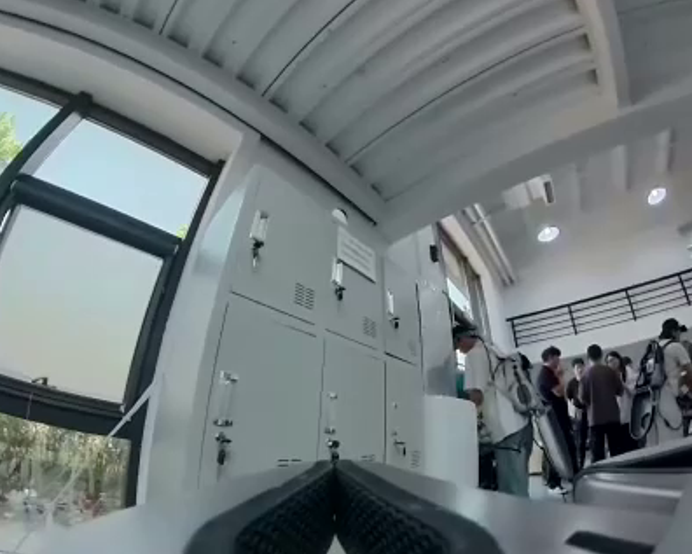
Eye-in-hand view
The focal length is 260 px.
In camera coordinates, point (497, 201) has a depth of 198.9 in.
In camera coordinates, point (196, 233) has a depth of 47.8 in.
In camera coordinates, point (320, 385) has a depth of 24.8 in.
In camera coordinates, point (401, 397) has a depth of 34.3 in.
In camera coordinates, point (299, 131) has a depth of 64.9 in.
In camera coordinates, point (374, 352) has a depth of 33.4 in.
